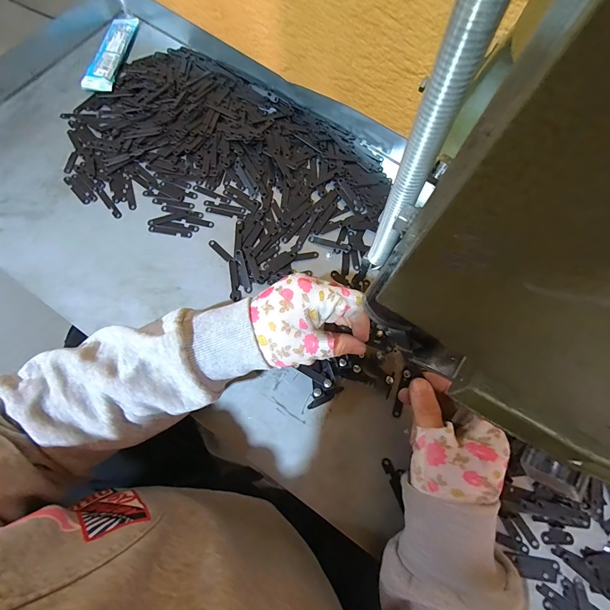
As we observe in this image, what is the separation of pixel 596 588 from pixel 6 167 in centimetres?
78.0

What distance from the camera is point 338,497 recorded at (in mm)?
310

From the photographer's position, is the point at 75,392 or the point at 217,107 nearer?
the point at 75,392

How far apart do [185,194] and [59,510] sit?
332mm

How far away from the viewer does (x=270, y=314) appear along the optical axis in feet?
0.811

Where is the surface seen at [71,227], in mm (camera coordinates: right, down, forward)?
(-280, -93, 385)

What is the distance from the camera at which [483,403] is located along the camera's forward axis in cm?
16.3

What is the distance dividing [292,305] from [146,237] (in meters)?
0.238

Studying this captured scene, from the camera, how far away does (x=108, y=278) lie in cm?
36.1

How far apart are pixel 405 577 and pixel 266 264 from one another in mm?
303

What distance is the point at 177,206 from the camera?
394mm

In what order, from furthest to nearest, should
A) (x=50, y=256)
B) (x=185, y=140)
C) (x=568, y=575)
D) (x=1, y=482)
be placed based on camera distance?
(x=185, y=140)
(x=50, y=256)
(x=568, y=575)
(x=1, y=482)

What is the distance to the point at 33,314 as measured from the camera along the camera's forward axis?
4.482 ft

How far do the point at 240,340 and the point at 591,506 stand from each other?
0.364m

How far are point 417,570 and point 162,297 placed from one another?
33.3cm

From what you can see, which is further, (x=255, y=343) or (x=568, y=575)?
(x=568, y=575)

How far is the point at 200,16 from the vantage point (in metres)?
1.378

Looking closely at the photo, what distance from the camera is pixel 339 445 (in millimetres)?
320

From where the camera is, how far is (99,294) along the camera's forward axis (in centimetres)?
35.5

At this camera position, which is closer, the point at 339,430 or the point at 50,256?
the point at 339,430

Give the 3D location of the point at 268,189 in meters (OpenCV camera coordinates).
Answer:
(-0.045, -0.144, 0.401)

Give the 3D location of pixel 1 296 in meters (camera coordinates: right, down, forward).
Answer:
(-1.155, -0.033, 1.221)

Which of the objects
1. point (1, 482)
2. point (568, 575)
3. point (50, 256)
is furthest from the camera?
point (50, 256)
